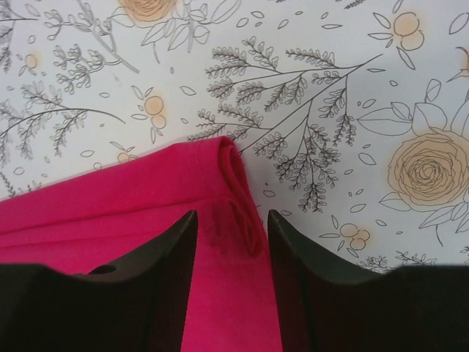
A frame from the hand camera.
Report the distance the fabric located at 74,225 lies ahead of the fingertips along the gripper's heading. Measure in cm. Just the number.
2.3

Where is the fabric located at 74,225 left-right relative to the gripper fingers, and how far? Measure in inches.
left by 4.4

